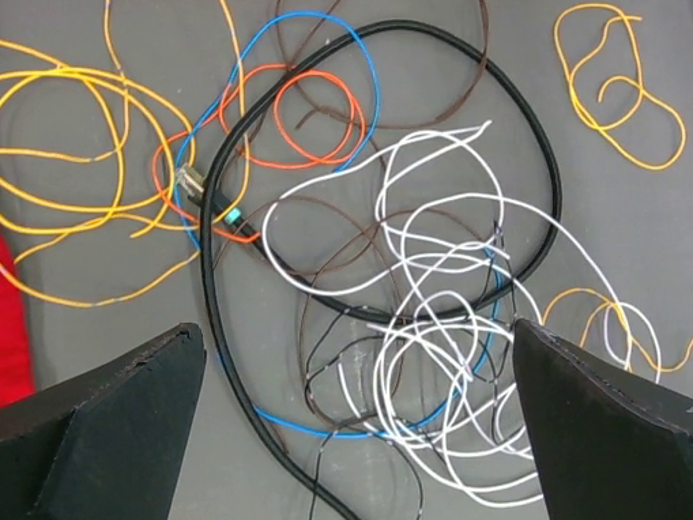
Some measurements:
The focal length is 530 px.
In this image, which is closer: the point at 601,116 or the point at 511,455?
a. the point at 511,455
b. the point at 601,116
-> a
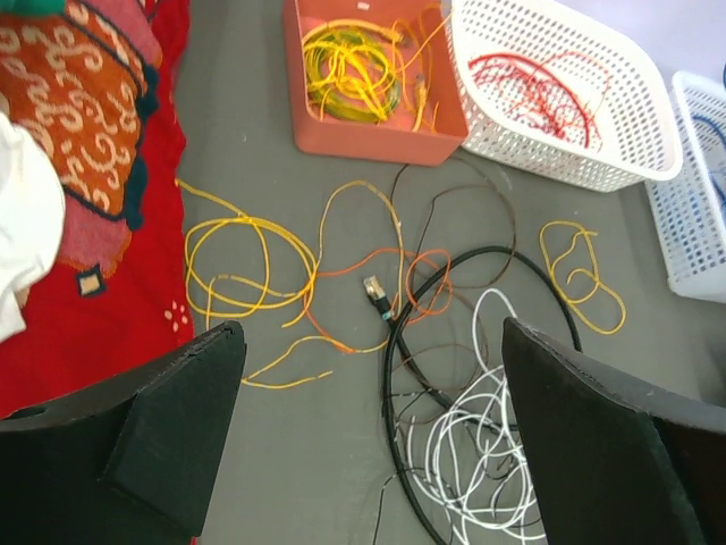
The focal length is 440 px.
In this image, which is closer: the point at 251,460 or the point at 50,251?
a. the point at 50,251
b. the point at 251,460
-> a
